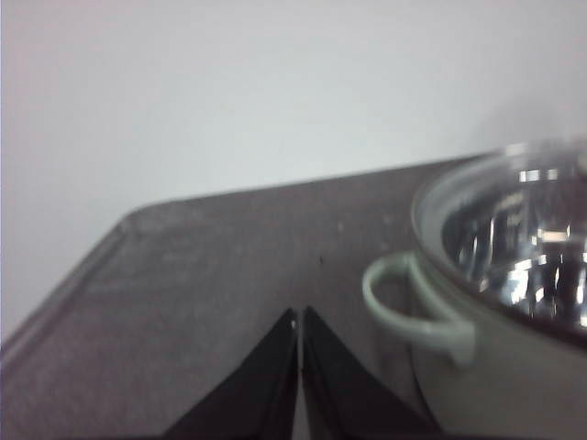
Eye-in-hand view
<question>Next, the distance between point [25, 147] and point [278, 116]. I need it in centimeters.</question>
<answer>45 centimeters</answer>
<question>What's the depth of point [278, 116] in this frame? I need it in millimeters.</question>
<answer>725 millimeters</answer>
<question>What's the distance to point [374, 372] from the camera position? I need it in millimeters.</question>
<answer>340 millimeters</answer>
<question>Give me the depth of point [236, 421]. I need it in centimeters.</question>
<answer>7 centimeters</answer>
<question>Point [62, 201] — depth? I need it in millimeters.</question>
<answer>775 millimeters</answer>
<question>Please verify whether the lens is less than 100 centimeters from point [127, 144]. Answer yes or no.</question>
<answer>yes</answer>
